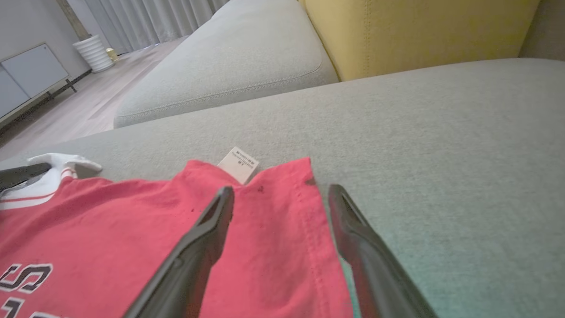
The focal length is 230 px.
Let me know the depth of the yellow back cushion at (414, 22). (in cm)
38.5 cm
Say which is more distant from the camera: the red cloth at (268, 250) or point (466, 154).
point (466, 154)
What's the camera's distance to point (127, 4) in cm?
315.2 cm
Please report the distance between the lens and point (188, 106). (in cm)
52.7 cm
distance camera point (352, 136)
(in cm)
22.0 cm
